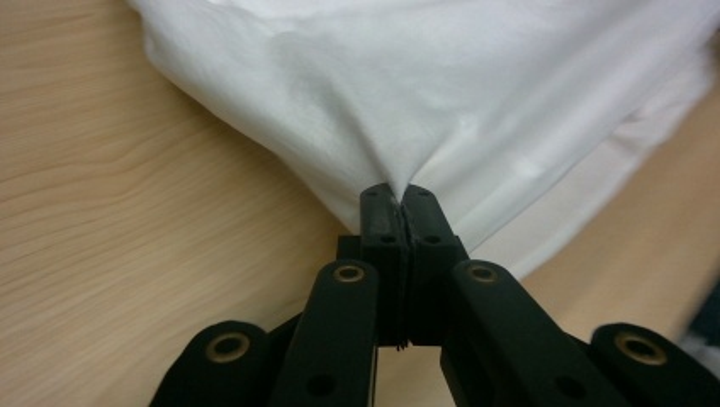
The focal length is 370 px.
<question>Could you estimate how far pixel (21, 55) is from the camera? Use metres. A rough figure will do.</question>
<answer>0.24 metres</answer>
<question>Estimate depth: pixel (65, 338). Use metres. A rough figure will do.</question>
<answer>0.15 metres</answer>
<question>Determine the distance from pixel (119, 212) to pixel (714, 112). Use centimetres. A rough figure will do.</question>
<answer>44 centimetres</answer>
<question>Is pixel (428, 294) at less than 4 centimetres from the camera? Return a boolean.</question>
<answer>false</answer>
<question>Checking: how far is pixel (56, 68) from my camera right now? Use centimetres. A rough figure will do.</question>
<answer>24 centimetres</answer>
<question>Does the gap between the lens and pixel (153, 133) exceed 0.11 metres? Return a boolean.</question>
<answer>true</answer>
